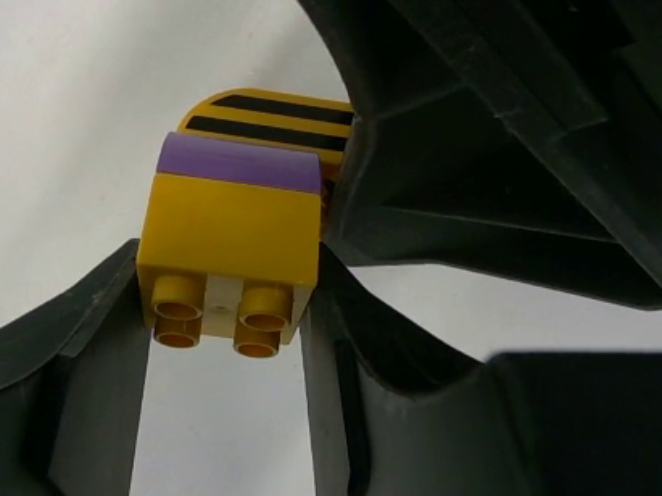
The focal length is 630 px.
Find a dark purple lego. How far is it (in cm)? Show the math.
Location: (192, 157)
Edge pixels: (162, 151), (320, 173)
Apparent size = √((320 - 162)² + (173 - 151)²) = 160 px
True size ≈ 3.0 cm
Depth = focal length · true size / apparent size = 630 · 3.0 / 160 = 11.8 cm
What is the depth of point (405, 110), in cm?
9.5
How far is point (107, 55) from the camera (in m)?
0.272
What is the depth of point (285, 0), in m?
0.261
